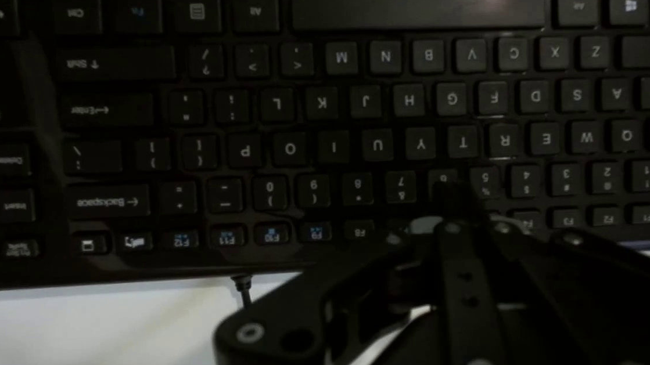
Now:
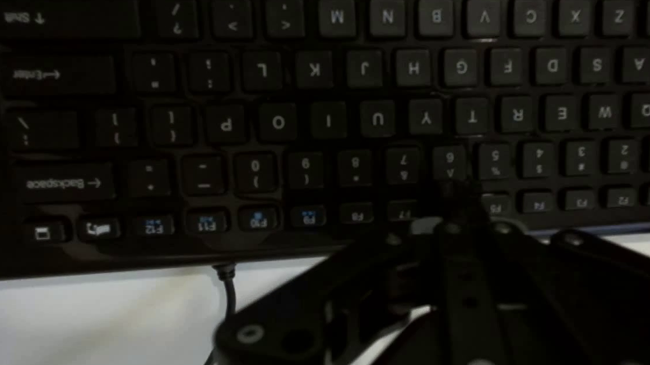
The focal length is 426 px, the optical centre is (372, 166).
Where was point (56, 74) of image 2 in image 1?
[105, 110]
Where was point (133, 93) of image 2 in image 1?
[168, 125]
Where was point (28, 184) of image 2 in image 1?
[78, 203]
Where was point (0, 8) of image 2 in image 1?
[64, 56]
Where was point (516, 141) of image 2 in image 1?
[504, 164]
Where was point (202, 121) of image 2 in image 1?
[225, 148]
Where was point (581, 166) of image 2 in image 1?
[566, 187]
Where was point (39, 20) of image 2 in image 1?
[94, 65]
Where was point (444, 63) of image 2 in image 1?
[437, 95]
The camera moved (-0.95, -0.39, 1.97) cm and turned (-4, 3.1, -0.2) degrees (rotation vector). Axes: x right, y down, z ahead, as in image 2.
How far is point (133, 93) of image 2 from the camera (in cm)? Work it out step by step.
Match in image 1: (168, 125)
Lens distortion: small
Without the rotation = (168, 125) rotated by (4, -3.1, 0.2) degrees = (137, 92)
Shift in x = 137 - 133 = 4 px, too small to triangulate
Estimated depth ≈ 15.3 cm
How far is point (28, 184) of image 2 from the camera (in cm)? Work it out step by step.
Match in image 1: (78, 203)
Lens distortion: small
Without the rotation = (78, 203) rotated by (4, -3.1, 0.2) degrees = (44, 173)
Shift in x = 44 - 28 = 16 px
Pixels from centre = 44 - 372 = -328 px
Depth = (focal length × move right - pixels from centre × move ahead) / shift = (426 × (-0.95) - (-328) × 1.97) / 16 = (-404.7 - (-646.16)) / 16 = 241.46 / 16 = 15.1 cm
